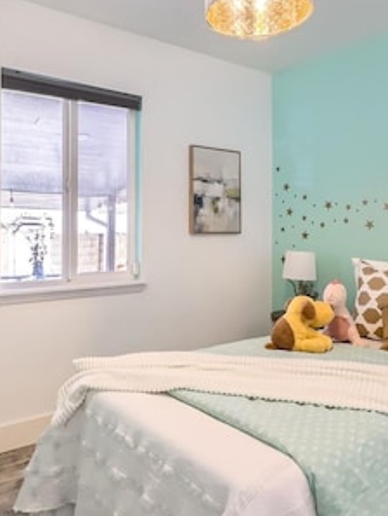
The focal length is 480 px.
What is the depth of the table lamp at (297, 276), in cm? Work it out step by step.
Edge pixels: (298, 250), (298, 295)
Real size ≈ 30.4 cm
Size in the image = 295 - 250 = 45 px
Depth = focal length · real size / size in the image = 480 · 30.4 / 45 = 324.3 cm
